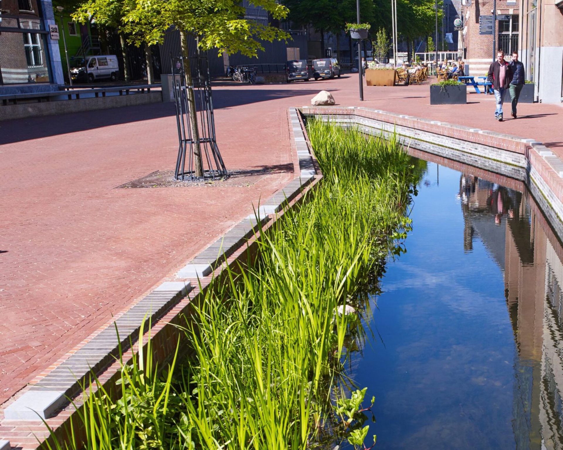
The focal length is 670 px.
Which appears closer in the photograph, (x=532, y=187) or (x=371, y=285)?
(x=371, y=285)

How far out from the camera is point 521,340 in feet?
17.4

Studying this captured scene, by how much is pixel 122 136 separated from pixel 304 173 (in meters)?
9.42

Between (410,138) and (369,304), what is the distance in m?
10.3

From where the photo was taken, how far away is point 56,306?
4859 millimetres

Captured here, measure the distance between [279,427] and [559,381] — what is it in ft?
8.35

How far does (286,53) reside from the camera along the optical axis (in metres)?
61.9

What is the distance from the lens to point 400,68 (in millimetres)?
38656

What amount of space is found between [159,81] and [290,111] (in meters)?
30.0

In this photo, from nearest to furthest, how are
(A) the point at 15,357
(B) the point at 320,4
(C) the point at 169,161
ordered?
(A) the point at 15,357 < (C) the point at 169,161 < (B) the point at 320,4

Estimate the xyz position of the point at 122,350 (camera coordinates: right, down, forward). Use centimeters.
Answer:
(-88, 69, 367)

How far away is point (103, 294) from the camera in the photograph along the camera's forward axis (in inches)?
201

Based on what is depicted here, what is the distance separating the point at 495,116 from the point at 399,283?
35.2 ft

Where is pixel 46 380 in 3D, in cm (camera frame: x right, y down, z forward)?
(-114, 76, 324)

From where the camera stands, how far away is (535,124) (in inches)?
583

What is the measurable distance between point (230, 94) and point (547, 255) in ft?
90.1

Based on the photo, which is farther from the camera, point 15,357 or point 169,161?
point 169,161

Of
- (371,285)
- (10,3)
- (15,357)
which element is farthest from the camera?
(10,3)

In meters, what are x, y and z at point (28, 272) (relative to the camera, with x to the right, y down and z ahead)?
(-2.19, 0.41, 5.76)

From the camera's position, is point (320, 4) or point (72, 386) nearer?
point (72, 386)

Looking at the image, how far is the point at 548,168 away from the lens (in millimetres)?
8828

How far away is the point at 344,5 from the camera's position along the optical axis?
64.8 metres

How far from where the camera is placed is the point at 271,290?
4.60 metres
